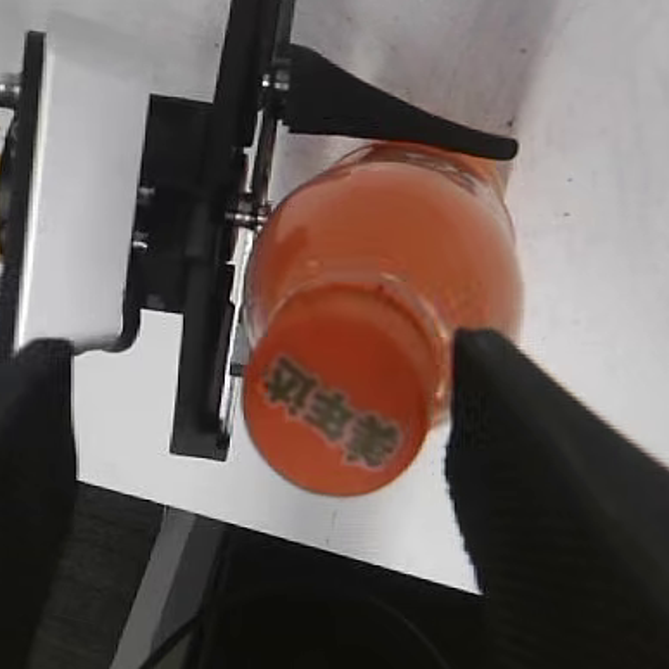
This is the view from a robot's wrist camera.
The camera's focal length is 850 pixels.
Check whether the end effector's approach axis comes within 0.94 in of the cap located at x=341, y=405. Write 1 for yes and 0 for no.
1
